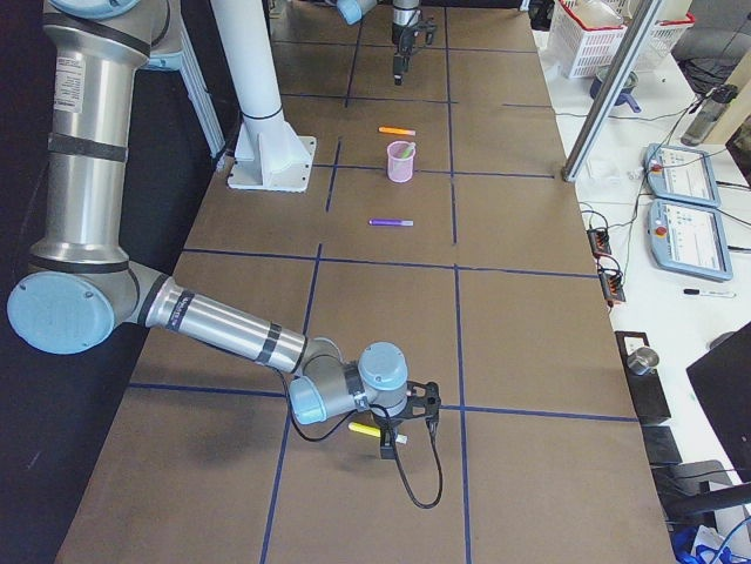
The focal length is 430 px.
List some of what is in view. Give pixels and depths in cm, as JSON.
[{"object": "aluminium frame post", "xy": [597, 125], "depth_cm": 124.7}, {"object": "dark water bottle", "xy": [718, 96], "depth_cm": 158.2}, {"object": "black monitor", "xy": [721, 378], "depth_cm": 91.1}, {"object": "white red plastic basket", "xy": [584, 38], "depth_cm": 181.7}, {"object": "purple highlighter pen", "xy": [394, 222], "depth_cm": 132.7}, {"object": "orange black connector module", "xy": [599, 239], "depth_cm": 138.5}]
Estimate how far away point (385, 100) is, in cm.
170.4
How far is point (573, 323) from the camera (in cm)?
113.5
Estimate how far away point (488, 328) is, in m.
1.125
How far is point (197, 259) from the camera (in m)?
1.254
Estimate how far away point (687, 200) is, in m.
1.498
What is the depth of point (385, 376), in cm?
67.6
